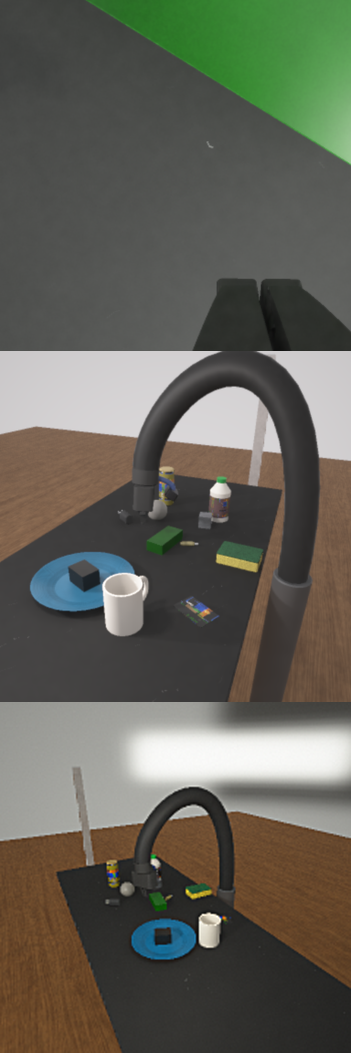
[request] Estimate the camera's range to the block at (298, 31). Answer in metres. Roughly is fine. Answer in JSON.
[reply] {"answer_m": 0.10}
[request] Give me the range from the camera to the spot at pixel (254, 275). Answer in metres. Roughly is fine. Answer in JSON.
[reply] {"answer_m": 0.18}
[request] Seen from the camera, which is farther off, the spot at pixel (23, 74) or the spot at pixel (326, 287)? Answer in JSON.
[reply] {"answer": "spot at pixel (326, 287)"}
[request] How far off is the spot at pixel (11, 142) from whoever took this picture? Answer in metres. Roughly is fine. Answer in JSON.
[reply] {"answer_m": 0.14}
